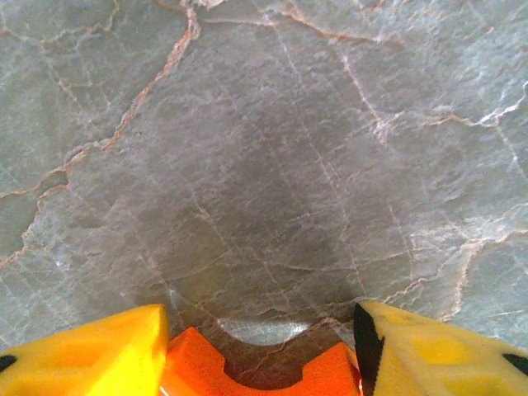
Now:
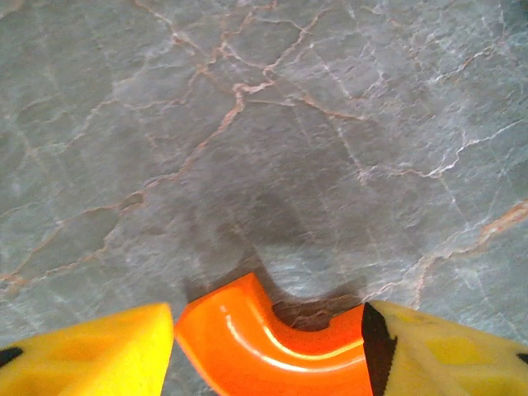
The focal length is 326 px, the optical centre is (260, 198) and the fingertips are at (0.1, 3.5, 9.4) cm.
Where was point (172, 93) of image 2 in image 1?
[90, 15]
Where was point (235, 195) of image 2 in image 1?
[197, 165]
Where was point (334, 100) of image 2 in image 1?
[336, 12]
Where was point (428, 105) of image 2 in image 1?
[483, 11]
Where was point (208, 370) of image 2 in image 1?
out of view
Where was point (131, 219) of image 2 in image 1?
[55, 207]
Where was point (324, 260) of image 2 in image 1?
[329, 252]
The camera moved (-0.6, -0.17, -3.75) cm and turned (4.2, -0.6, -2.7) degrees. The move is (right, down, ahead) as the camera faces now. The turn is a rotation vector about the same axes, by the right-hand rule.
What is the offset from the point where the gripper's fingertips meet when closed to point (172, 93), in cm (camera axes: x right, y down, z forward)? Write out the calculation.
Same point in image 1: (90, 15)
Lens distortion: small
Without the rotation = (90, 15) rotated by (-4.2, 0.6, 2.7) degrees = (108, 39)
Parallax in x = 108 - 172 = -64 px
Pixels from centre = 108 - 260 = -152 px
Depth = (focal length · move right - pixels from centre · move ahead) / parallax = (326 · (-0.6) - (-152) · (-3.75)) / (-64) = (-195.6 - 570) / (-64) = -765.6 / (-64) = 12.0 cm
Right of the camera = (x - centre x) · depth / focal length = (172 - 260) · 12.0 / 326 = -3.2 cm
Down from the camera = (y - centre y) · depth / focal length = (93 - 198) · 12.0 / 326 = -3.9 cm
Offset = (right, down, depth) - fingertips = (-3.2, -3.9, 12.0) - (0.1, 3.5, 9.4) = (-3.3, -7.4, 2.6) cm
Is that point where the fingertips would close? no
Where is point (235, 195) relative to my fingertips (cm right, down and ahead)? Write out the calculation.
Same point in image 1: (197, 165)
Lens distortion: small
Without the rotation = (197, 165) rotated by (-4.2, 0.6, 2.7) degrees = (202, 186)
Parallax in x = 202 - 235 = -33 px
Pixels from centre = 202 - 260 = -58 px
Depth = (focal length · move right - pixels from centre · move ahead) / parallax = (326 · (-0.6) - (-58) · (-3.75)) / (-33) = (-195.6 - 217.5) / (-33) = -413.1 / (-33) = 12.5 cm
Right of the camera = (x - centre x) · depth / focal length = (235 - 260) · 12.5 / 326 = -1.0 cm
Down from the camera = (y - centre y) · depth / focal length = (195 - 198) · 12.5 / 326 = -0.1 cm
Offset = (right, down, depth) - fingertips = (-1.0, -0.1, 12.5) - (0.1, 3.5, 9.4) = (-1.1, -3.6, 3.1) cm
Is that point where the fingertips would close? no
